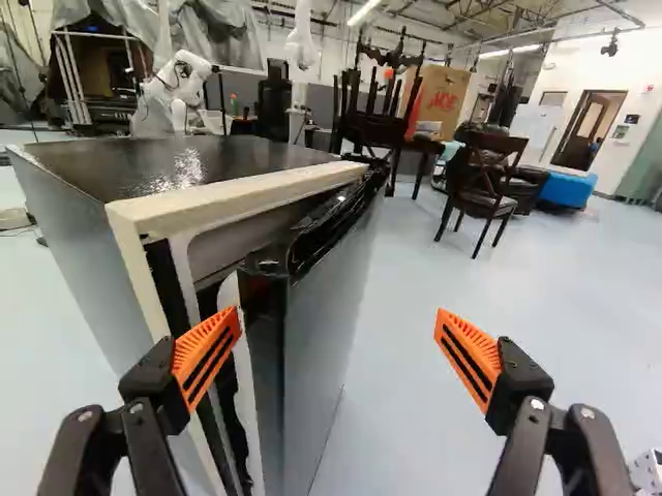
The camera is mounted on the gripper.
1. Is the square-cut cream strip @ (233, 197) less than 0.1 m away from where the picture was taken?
No.
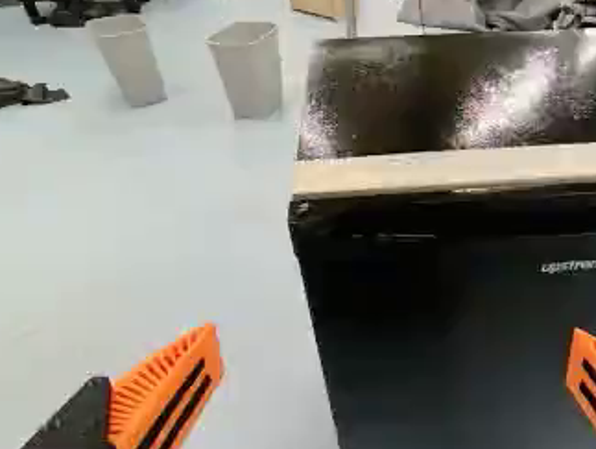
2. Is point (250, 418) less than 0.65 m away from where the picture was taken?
No.
